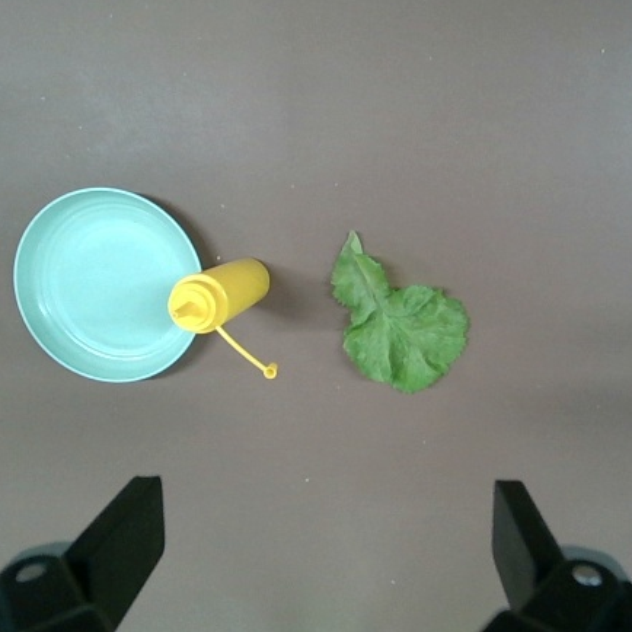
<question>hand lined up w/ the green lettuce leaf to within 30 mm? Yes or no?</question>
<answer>No</answer>
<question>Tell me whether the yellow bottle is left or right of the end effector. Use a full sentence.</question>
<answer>Horizontally, the yellow bottle is offset from the gripper to the left.</answer>
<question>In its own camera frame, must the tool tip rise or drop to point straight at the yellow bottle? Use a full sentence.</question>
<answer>In image space, the end effector points at the yellow bottle after moving up.</answer>
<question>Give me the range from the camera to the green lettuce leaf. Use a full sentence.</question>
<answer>The distance from the camera to the green lettuce leaf is 562 mm.</answer>
